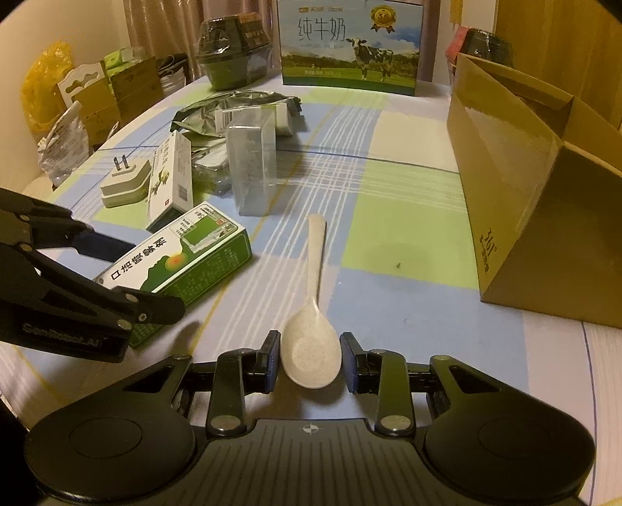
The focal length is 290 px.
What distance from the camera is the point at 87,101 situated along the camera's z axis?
0.79 metres

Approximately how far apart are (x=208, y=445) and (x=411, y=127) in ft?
1.44

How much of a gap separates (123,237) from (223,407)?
248mm

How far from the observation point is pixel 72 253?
0.761ft

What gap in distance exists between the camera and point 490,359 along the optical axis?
0.506 ft

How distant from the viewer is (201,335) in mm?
177

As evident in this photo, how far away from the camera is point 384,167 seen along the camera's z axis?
0.30 meters

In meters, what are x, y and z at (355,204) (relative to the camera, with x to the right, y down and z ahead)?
(0.044, -0.058, 0.256)

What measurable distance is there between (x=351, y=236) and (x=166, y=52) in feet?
6.03

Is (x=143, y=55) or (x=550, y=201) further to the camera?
(x=143, y=55)

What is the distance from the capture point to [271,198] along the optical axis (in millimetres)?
248

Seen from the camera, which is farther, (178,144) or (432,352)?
(178,144)

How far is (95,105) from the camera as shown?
2.665ft

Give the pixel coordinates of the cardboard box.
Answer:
(544, 194)

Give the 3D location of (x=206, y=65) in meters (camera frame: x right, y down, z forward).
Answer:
(-0.204, -0.410, 0.456)

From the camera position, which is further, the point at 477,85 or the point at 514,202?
the point at 477,85

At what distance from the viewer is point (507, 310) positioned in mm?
175

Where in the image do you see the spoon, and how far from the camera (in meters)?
[311,343], 0.129 meters

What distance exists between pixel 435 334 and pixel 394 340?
0.03m
